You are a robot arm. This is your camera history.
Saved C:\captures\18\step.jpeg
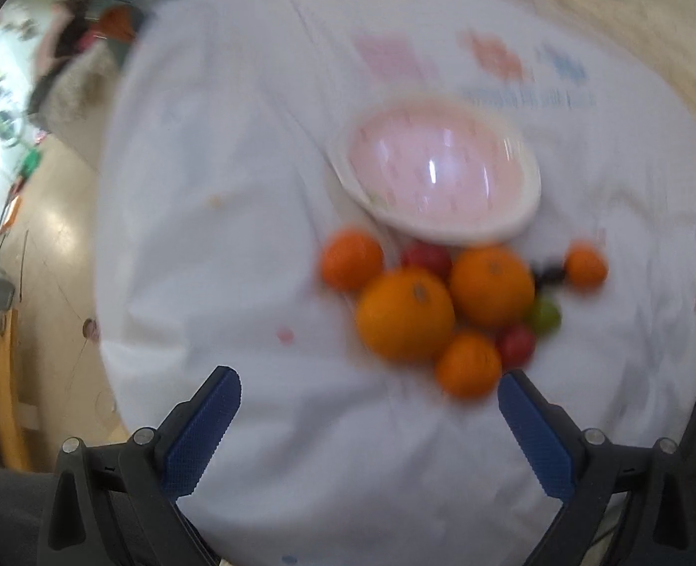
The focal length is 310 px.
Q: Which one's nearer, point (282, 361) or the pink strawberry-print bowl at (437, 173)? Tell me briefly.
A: Point (282, 361) is in front.
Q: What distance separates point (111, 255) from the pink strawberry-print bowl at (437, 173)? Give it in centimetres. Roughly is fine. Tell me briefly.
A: It's about 34 centimeters.
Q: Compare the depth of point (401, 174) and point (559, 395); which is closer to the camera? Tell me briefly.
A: I'd say point (559, 395).
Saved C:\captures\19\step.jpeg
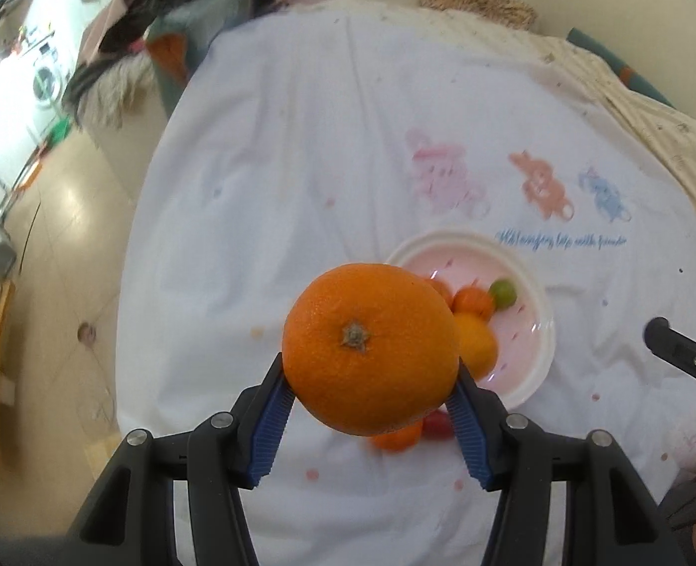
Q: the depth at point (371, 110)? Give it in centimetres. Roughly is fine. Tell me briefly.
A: Its depth is about 42 centimeters.
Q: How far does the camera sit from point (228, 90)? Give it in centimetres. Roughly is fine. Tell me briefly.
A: 34 centimeters or so.
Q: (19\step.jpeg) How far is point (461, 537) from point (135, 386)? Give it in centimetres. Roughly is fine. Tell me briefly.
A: They're about 33 centimeters apart.
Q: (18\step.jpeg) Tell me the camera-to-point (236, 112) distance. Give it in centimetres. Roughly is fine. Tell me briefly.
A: Roughly 30 centimeters.
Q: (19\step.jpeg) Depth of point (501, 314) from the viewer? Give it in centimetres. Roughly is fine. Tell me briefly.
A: Roughly 30 centimeters from the viewpoint.
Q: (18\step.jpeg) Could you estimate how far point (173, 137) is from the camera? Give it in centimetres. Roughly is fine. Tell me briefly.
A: I'd estimate 28 centimeters.
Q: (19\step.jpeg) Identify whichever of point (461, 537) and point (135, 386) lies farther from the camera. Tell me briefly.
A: That would be point (135, 386).
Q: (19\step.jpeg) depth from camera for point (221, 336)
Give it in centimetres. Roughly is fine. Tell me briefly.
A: Close to 24 centimeters.
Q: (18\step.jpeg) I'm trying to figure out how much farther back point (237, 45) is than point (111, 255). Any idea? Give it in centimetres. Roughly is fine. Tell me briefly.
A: Around 12 centimeters deeper.
